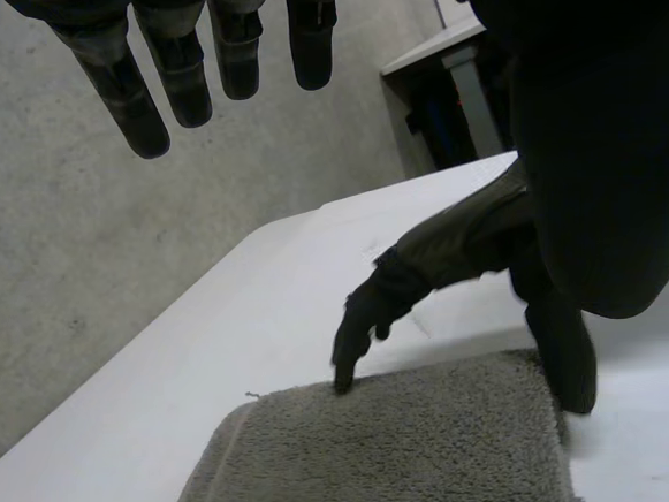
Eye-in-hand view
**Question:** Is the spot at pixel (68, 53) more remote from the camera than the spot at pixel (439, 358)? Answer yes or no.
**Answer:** yes

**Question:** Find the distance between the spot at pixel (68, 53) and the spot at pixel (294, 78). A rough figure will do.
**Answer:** around 61 centimetres

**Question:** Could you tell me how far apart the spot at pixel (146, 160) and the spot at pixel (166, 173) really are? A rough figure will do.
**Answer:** around 4 centimetres

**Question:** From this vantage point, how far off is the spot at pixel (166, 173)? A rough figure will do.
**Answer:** around 82 centimetres

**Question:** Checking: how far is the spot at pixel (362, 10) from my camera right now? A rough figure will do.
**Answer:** around 165 centimetres

